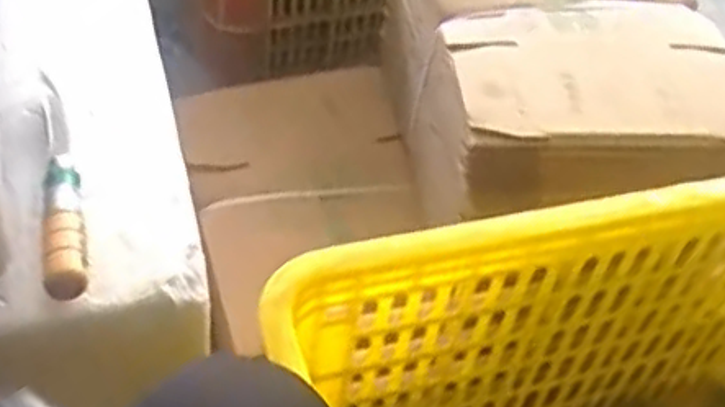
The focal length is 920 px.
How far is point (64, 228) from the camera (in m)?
0.522
